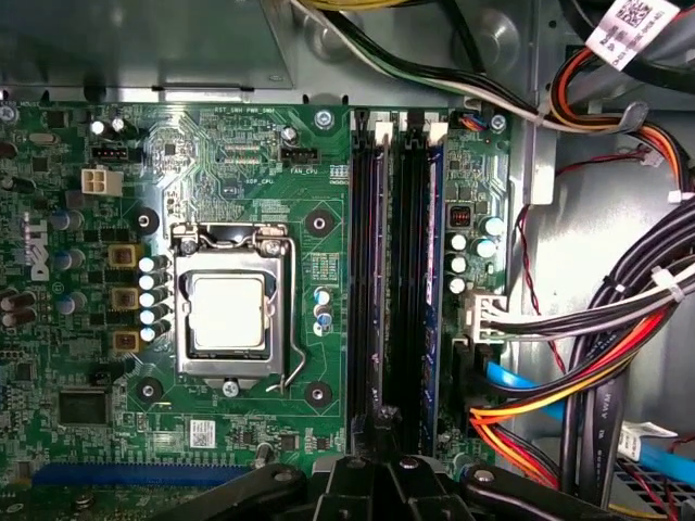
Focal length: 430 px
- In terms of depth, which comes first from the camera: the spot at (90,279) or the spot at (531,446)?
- That's the spot at (531,446).
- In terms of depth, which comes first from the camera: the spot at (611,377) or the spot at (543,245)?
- That's the spot at (611,377).
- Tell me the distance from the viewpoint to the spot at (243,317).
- 0.183 meters from the camera.
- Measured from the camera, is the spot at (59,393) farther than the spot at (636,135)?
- Yes
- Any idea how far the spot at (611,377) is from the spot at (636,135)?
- About 0.091 meters.
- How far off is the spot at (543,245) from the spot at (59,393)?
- About 0.231 meters, straight-line.
